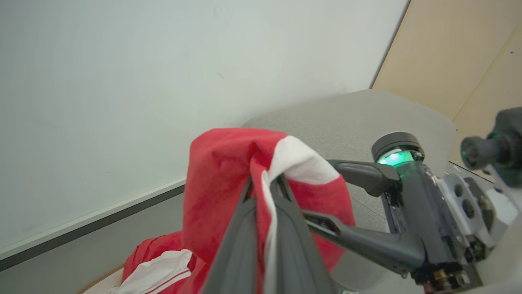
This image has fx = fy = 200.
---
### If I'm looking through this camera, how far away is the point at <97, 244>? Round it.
57 centimetres

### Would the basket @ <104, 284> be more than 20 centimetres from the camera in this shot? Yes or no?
Yes

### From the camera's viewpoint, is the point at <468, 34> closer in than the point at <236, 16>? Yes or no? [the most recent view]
No

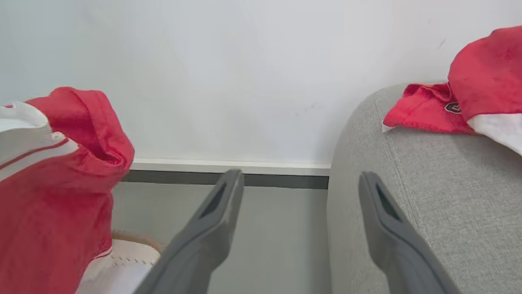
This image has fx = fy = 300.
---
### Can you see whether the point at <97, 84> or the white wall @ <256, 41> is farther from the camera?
The point at <97, 84>

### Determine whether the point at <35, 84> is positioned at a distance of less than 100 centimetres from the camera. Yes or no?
Yes

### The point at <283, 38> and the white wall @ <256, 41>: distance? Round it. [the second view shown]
4 centimetres

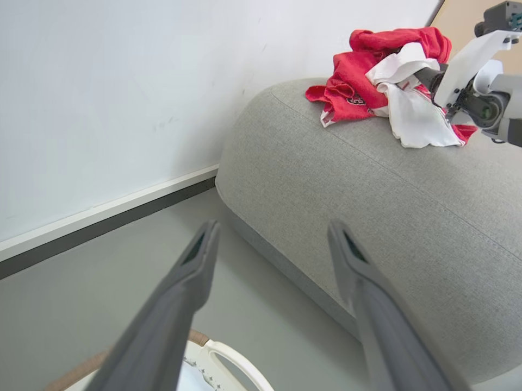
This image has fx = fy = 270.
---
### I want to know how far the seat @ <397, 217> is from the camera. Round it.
34 centimetres

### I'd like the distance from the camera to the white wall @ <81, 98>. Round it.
35 centimetres

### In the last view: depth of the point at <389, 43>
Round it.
40 centimetres

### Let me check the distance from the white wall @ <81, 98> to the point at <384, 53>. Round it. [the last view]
45 centimetres

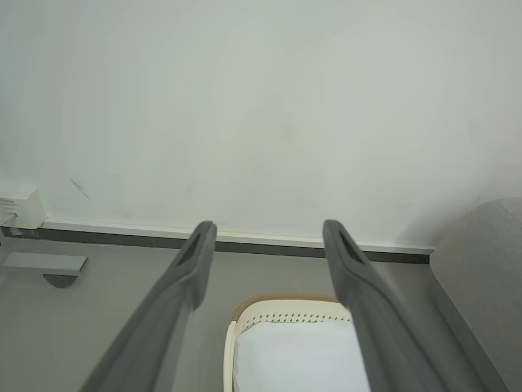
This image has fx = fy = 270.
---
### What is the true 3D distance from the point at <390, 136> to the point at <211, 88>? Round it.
41 centimetres

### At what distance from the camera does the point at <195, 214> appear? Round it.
70 centimetres

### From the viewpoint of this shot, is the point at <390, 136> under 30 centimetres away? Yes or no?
No

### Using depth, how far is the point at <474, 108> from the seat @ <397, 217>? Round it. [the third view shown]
17 centimetres

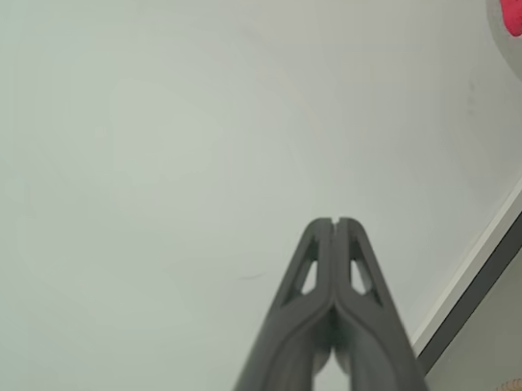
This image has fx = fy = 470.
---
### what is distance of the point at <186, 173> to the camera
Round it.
62 centimetres

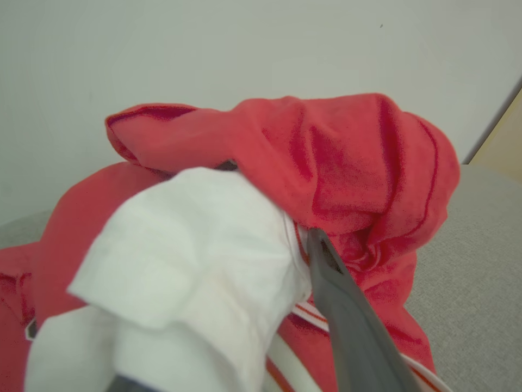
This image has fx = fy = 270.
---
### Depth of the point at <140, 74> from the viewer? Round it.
30 centimetres

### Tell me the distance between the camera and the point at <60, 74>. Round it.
26 centimetres

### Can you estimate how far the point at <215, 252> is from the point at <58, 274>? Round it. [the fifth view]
22 centimetres

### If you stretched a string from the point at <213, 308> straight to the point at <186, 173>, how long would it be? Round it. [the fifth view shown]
22 centimetres

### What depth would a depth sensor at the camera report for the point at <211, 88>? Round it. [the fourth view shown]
53 centimetres

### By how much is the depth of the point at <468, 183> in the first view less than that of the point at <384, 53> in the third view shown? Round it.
29 centimetres

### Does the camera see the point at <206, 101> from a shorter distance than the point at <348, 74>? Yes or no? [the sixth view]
Yes

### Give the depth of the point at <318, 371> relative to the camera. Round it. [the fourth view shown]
45 centimetres

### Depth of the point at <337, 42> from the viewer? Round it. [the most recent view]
39 centimetres

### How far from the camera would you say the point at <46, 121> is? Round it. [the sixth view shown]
28 centimetres

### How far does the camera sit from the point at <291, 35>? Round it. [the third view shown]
60 centimetres

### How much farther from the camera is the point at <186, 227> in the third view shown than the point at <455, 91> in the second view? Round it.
33 centimetres

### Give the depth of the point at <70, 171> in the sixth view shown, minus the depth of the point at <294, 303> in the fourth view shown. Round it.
-18 centimetres

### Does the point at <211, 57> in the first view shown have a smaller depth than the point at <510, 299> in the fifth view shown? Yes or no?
Yes

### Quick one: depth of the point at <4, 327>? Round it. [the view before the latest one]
73 centimetres

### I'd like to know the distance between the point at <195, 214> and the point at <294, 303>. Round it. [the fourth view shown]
35 centimetres

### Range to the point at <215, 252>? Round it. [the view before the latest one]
67 centimetres

